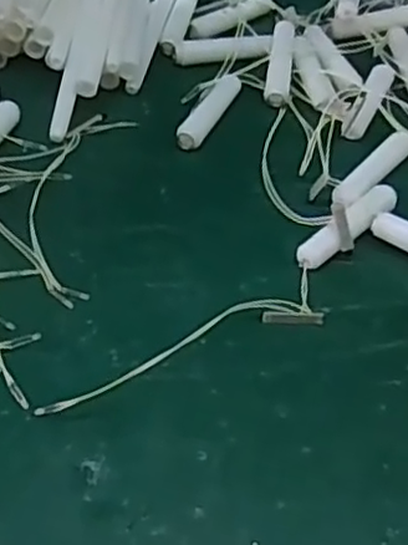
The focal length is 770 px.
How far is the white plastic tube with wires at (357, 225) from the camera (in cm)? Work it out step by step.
Endpoints: (298, 263), (394, 189)
Physical span ~ 8.1 cm
Span in pixels = sqrt((394 - 298)**2 + (263 - 189)**2) = 121 px
Distance = focal length * physical span / span in pixels = 770 * 8.1 / 121 = 51.5 cm
